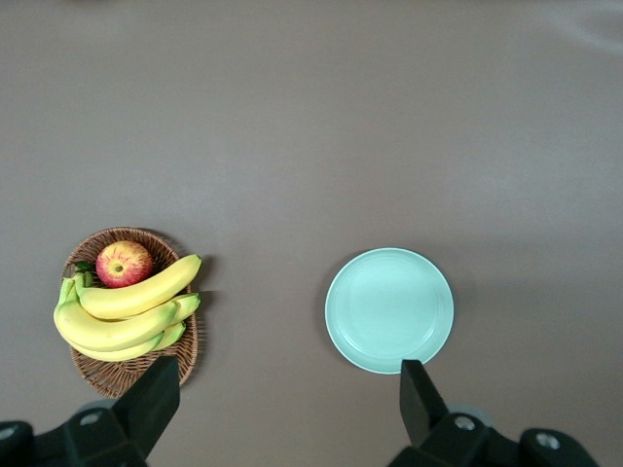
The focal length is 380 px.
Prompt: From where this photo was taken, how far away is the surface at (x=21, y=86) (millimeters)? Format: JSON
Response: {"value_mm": 595}

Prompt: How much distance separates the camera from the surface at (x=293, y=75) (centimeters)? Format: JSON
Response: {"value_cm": 59.0}

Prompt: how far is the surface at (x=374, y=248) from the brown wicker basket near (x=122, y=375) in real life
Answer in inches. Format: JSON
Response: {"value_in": 18.0}

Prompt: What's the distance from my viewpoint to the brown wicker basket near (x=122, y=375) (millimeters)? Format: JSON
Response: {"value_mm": 607}

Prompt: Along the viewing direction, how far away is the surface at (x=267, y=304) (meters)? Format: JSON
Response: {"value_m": 0.611}

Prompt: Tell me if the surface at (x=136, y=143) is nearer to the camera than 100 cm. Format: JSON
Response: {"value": true}

